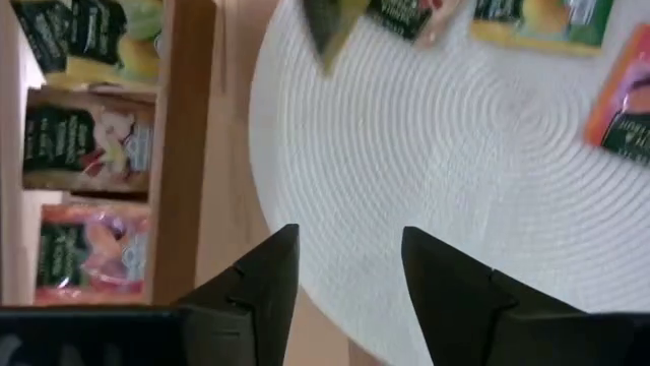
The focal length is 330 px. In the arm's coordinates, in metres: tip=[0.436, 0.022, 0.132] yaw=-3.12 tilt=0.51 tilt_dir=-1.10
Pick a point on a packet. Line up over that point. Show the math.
Packet: at (88, 131)
Where the gripper would land: (384, 231)
Gap right in the picture ~ -0.194 m
Gap up in the picture ~ 0.068 m
Picture right, in the arm's axes = (cos(yaw), sin(yaw)) = (cos(-3.12), sin(-3.12)) = (-1.000, -0.022)
Picture up, in the arm's axes = (-sin(yaw), cos(yaw)) = (0.022, -1.000)
Move = gap right * picture right + gap up * picture up = -0.194 * (-1.000, -0.022) + 0.068 * (0.022, -1.000) = (0.195, -0.064) m
Goal = tip + move = (0.436, 0.022) + (0.195, -0.064) = (0.631, -0.042) m
Distance to move = sqrt(0.195**2 + (-0.064)**2) = 0.205 m
Lined up already (within 0.02 m)? 0.205 >= 0.02, so no
